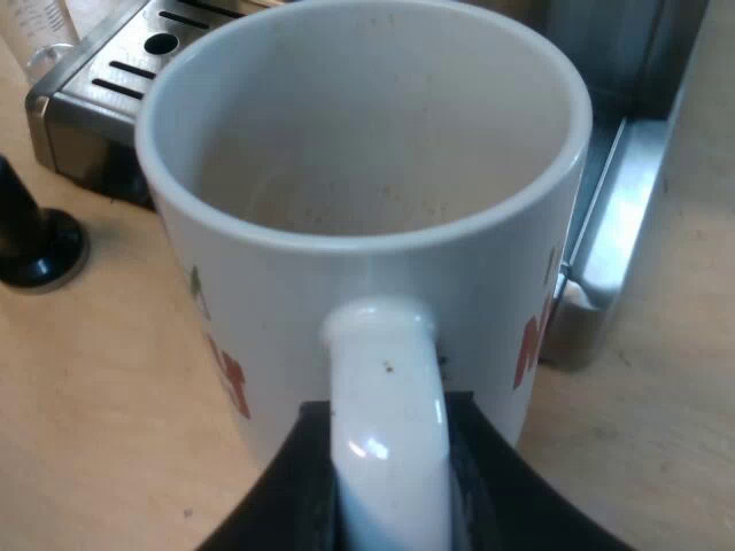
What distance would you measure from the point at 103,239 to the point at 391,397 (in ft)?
1.124

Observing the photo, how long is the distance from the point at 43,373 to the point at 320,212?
23.5 cm

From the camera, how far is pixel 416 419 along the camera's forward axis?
0.303ft

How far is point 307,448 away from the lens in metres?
0.090

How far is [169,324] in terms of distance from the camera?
0.366 m

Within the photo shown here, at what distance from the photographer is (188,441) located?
0.329 meters

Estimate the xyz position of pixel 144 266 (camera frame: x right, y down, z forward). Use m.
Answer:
(-0.128, -0.012, 0.386)

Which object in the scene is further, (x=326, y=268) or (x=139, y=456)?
(x=139, y=456)

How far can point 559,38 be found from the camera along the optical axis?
13.79 inches

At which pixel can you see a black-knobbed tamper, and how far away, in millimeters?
(35, 241), 365 millimeters

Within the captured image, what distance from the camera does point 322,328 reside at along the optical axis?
11.3 cm

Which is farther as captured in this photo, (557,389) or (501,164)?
(557,389)

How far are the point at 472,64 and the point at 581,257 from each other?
181 mm

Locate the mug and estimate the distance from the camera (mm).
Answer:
[355, 171], 179 mm

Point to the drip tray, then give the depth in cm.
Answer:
[115,70], 39.1 cm

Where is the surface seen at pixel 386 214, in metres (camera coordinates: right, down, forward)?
(0.002, -0.020, 0.185)

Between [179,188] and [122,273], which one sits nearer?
[179,188]

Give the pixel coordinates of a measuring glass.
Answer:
(39,29)

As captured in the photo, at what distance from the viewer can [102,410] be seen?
33.9 cm

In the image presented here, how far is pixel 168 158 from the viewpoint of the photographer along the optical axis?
131 millimetres

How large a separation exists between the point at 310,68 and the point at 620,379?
24.7 cm
